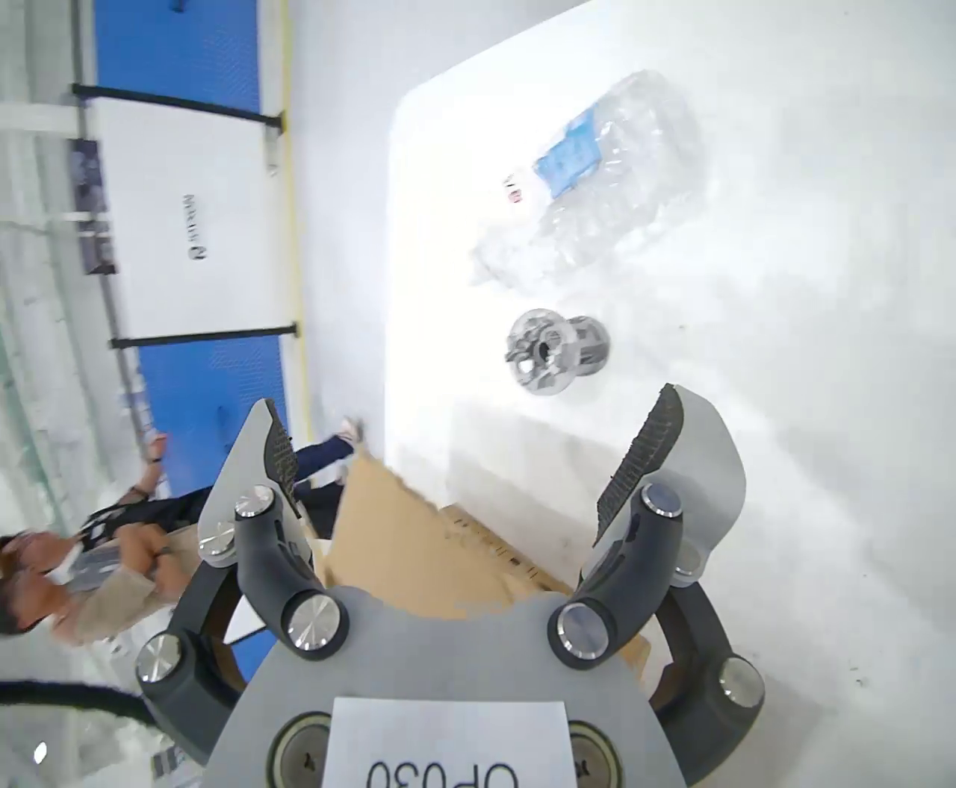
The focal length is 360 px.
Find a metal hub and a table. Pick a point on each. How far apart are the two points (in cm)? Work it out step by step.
Metal hub: pixel (556, 349), depth ≈ 21.9 cm
Table: pixel (823, 299), depth ≈ 15.5 cm
Difference in the image plane ≈ 11.9 cm
Depth difference = 21.9 − 15.5 = 6.4 cm
Distance = √(difference in the image plane² + depth difference²) = √(11.9² + 6.4²) = 13.5 cm
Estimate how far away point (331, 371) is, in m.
2.429
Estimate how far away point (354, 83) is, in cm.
162.9
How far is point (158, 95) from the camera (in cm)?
199.0
